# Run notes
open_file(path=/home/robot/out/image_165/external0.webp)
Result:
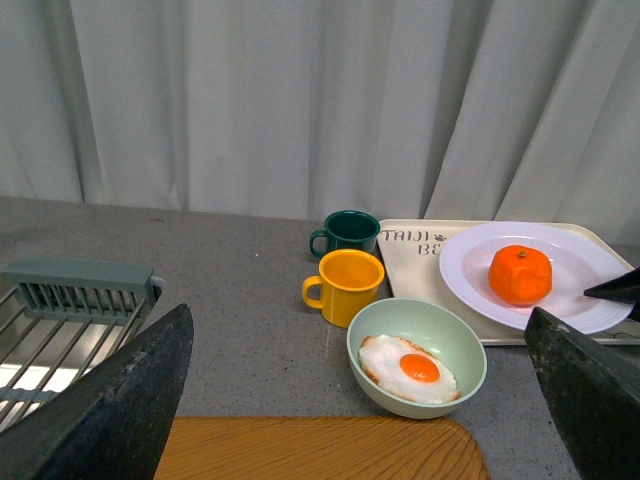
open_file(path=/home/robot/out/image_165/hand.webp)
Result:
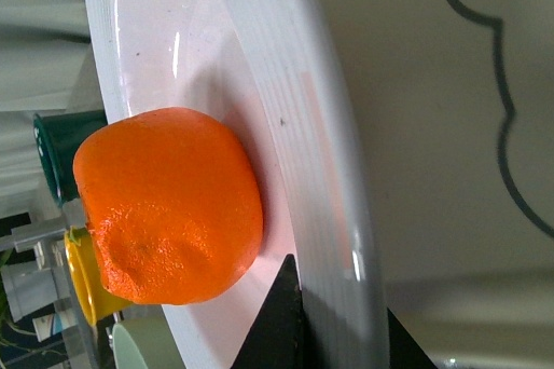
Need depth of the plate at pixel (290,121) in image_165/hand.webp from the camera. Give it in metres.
0.066 metres
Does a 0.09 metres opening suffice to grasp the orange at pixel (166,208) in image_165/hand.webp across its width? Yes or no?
yes
